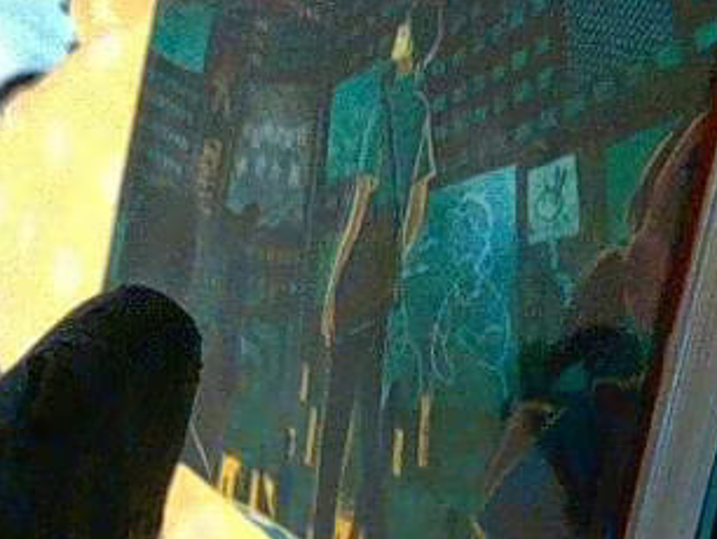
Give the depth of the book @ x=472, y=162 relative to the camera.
Around 10.3 centimetres.

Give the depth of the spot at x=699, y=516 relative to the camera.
Around 8.6 centimetres.

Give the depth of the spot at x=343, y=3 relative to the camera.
Around 13.0 centimetres.

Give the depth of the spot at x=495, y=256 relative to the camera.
Around 9.9 centimetres.

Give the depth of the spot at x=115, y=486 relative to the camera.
Around 8.0 centimetres.

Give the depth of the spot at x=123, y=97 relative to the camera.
Around 20.3 centimetres.

